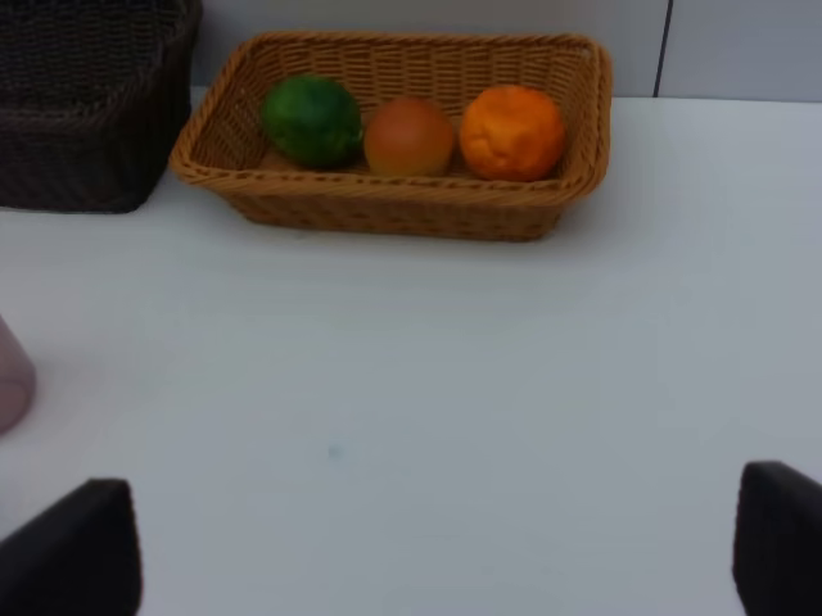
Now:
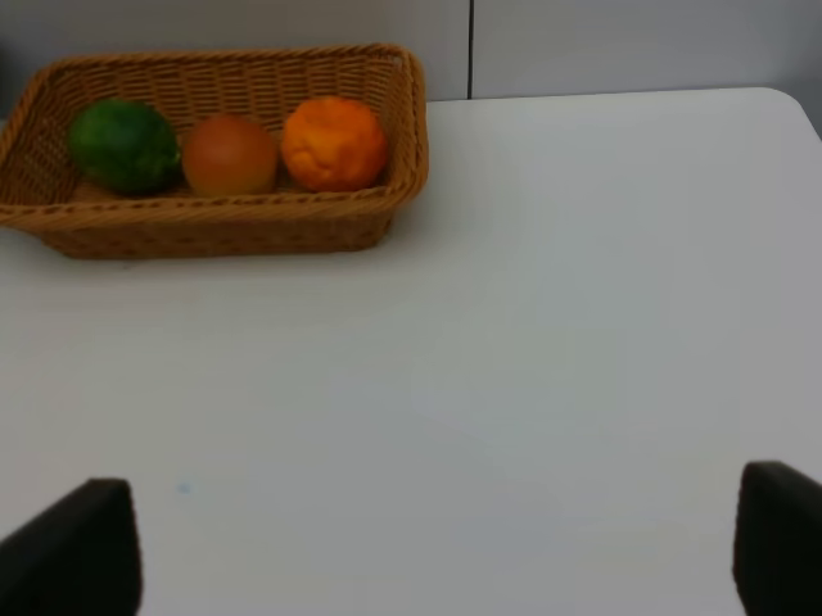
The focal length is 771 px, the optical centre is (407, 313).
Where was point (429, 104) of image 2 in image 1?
[615, 99]
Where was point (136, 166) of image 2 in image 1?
[321, 140]
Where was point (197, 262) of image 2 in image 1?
[365, 238]
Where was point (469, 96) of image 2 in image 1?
[656, 94]
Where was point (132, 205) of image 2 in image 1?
[316, 178]
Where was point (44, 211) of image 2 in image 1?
[236, 175]
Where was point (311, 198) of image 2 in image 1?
[485, 185]
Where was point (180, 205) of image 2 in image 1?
[359, 182]
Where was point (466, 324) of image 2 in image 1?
[629, 329]
